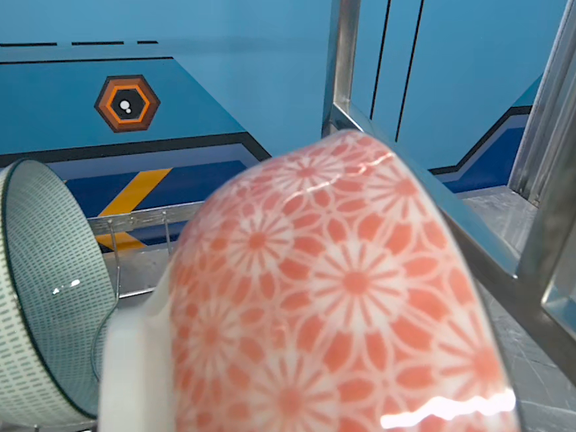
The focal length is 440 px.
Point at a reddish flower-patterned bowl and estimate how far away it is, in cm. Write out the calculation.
Pixel: (275, 328)
Edge pixels: (105, 357), (498, 355)
Span in pixels = sqrt((498 - 105)**2 + (357 - 355)**2) = 393 px
Real span ~ 6.1 cm
Distance = focal length * real span / span in pixels = 440 * 6.1 / 393 = 6.8 cm
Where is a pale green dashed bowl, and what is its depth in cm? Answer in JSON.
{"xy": [2, 325], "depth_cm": 15.1}
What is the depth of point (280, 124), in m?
0.408
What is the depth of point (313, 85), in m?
0.404
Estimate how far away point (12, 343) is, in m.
0.152
